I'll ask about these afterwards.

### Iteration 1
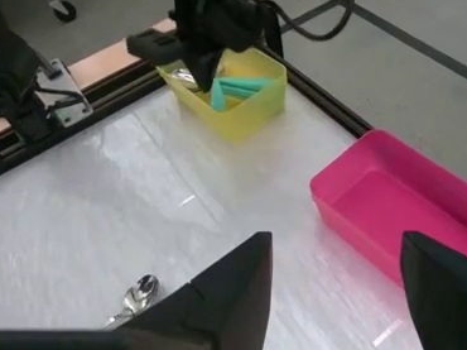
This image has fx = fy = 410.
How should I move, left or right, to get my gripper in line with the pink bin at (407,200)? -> right
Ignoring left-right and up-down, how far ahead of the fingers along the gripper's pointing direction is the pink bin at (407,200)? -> 37.7 cm

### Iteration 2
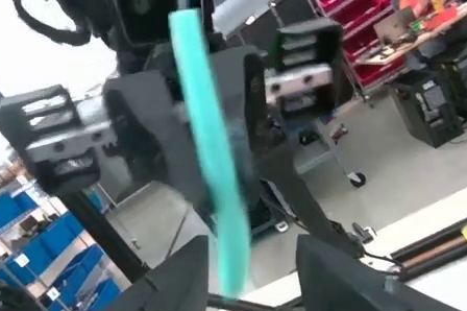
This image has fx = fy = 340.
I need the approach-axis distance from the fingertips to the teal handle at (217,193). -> 1.7 cm

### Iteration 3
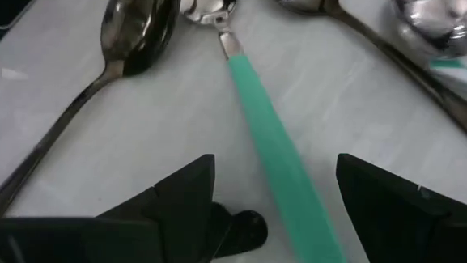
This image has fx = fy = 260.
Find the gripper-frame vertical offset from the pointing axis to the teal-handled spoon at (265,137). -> 0.3 cm up
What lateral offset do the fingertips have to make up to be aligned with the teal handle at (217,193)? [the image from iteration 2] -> 1.1 cm left
